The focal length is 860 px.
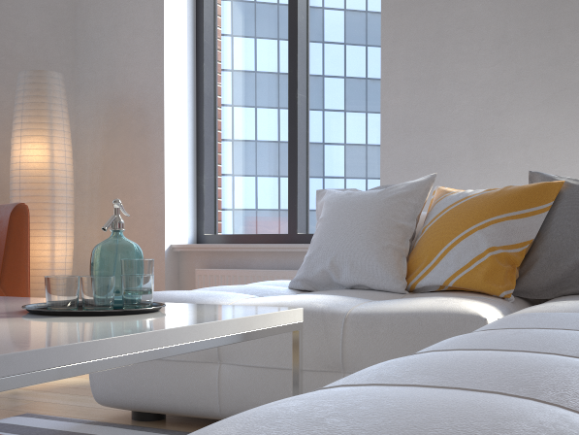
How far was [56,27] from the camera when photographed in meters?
5.21

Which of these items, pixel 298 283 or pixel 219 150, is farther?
pixel 219 150

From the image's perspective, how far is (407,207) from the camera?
10.4 feet

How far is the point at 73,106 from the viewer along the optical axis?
522cm

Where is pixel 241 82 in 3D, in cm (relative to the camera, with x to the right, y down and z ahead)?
(-29, -82, 526)

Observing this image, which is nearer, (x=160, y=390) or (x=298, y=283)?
(x=160, y=390)

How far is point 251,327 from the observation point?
185cm

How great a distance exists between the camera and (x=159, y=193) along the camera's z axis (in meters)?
4.94

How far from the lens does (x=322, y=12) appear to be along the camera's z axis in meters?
5.04

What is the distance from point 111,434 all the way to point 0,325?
1.10m

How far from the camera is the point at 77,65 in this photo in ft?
17.2

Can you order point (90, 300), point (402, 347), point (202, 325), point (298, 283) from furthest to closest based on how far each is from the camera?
1. point (298, 283)
2. point (402, 347)
3. point (90, 300)
4. point (202, 325)

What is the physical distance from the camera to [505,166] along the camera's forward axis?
409cm

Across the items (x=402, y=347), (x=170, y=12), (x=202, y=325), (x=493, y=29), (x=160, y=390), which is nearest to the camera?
(x=202, y=325)

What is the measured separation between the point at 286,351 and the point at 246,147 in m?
2.85

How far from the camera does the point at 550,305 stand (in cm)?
234

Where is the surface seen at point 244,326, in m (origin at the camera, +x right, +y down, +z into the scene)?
(-0.10, 0.23, 1.83)

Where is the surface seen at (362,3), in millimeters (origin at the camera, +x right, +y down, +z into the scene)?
(406, -1197, 4935)

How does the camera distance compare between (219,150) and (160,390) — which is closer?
(160,390)

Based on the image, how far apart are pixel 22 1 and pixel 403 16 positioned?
7.59 ft

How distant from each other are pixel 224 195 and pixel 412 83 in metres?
1.50

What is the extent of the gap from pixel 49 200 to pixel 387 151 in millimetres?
1830

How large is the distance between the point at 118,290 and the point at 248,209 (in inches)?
127
